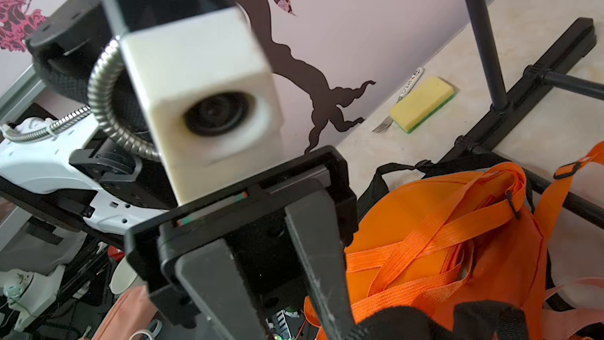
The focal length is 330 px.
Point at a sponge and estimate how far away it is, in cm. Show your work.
Location: (431, 94)
Endpoints: (396, 123), (445, 82)
Apparent span = sqrt((445 - 396)^2 + (123 - 82)^2) = 64 px
True span ≈ 11.9 cm
Depth = focal length * true span / apparent span = 330 * 11.9 / 64 = 61.4 cm
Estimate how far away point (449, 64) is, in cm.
69.4
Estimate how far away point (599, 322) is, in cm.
33.9
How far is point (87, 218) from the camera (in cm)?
41.0
